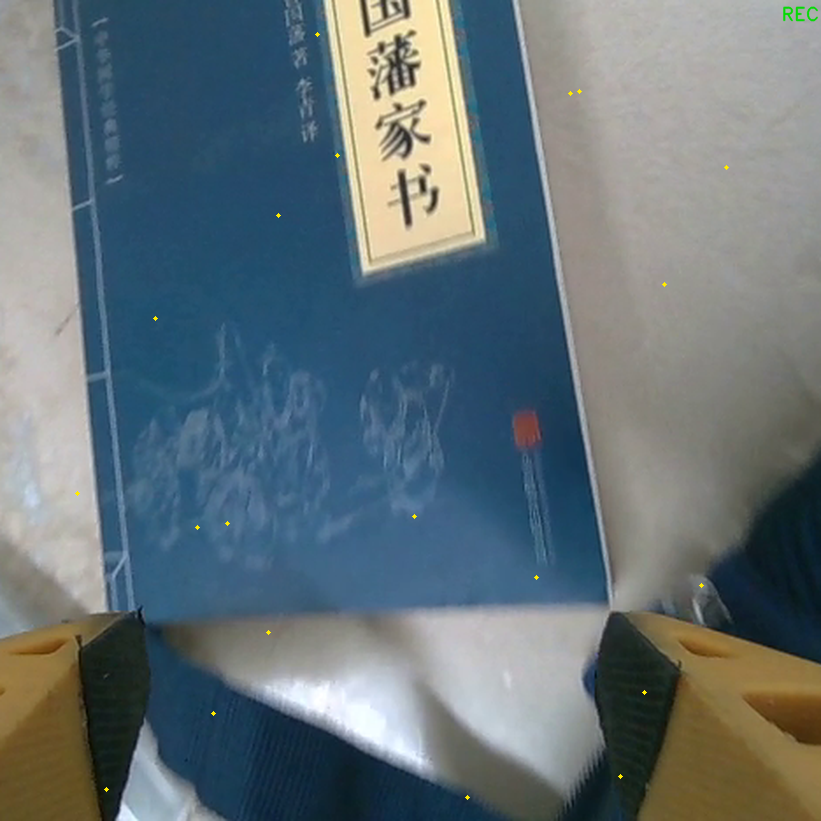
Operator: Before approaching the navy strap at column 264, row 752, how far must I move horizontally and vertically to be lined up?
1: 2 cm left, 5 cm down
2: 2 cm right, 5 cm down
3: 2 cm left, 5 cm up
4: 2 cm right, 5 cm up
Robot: 1
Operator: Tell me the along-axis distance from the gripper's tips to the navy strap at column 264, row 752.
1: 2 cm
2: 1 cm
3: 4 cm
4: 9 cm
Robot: 1
